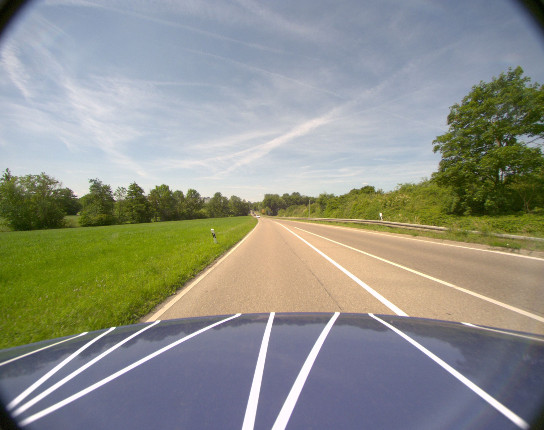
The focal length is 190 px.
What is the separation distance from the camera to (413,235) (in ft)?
32.6

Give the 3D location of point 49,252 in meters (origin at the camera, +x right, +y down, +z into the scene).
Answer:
(-11.14, 1.76, 9.52)

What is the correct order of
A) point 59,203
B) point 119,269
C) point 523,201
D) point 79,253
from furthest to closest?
point 59,203, point 523,201, point 79,253, point 119,269

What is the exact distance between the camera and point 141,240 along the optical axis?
1359 cm

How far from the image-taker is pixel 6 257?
854cm

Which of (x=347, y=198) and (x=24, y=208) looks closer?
(x=347, y=198)

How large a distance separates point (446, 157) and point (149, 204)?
86530 millimetres

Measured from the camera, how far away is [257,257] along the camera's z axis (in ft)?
25.0

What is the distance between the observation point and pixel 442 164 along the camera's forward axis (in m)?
13.9

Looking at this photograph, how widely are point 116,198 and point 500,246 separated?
87374 mm

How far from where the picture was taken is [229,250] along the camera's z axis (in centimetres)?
929

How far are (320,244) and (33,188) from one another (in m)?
64.7

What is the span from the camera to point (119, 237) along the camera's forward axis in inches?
595

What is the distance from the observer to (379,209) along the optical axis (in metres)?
20.2

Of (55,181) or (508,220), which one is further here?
(55,181)

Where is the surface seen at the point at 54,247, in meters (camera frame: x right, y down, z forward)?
(-12.44, 1.73, 10.88)

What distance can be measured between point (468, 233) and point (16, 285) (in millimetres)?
15175

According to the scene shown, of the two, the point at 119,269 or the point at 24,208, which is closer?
the point at 119,269

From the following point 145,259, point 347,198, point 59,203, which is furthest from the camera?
point 59,203

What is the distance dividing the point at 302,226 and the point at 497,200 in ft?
52.4

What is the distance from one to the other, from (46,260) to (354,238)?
14727 millimetres

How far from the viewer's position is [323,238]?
12190 mm

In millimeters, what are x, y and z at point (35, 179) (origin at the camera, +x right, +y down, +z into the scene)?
(-58235, -9317, 46918)
